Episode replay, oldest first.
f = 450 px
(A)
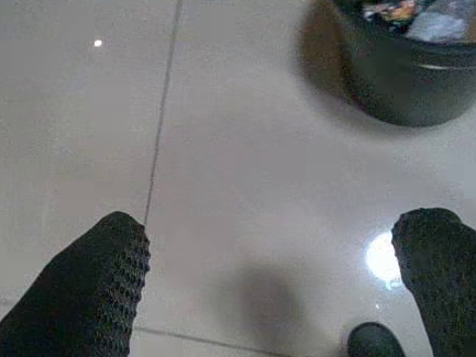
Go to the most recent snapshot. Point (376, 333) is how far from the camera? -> ~52.6 cm
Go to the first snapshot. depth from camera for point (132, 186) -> ~66.8 cm
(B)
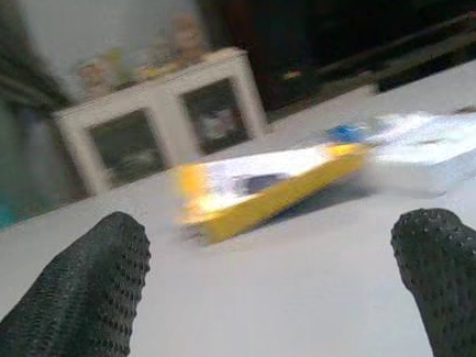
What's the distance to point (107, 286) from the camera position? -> ~7.6 cm
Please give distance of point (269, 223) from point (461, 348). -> ~38.5 cm
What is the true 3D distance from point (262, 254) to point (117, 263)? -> ~33.0 cm
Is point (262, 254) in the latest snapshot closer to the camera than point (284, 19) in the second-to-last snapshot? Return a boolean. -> true
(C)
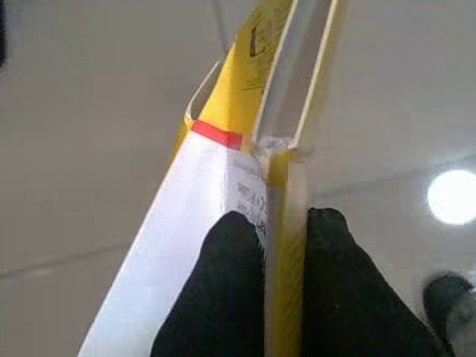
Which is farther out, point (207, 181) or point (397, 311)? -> point (207, 181)
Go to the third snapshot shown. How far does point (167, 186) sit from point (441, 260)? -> ~53.5 cm
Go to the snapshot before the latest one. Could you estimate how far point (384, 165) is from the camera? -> ~44.2 cm
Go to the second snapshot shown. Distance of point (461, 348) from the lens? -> ~7.8 cm
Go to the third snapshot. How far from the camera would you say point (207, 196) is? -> ~13.3 cm
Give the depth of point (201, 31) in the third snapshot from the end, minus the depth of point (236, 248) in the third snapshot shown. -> 61.8 cm
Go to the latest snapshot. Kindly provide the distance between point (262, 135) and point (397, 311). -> ~4.0 cm
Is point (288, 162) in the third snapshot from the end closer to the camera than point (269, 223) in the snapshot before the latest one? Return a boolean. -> false
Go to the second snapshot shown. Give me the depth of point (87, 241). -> ~8.4 cm
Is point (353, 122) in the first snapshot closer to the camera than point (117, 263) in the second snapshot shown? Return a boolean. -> false
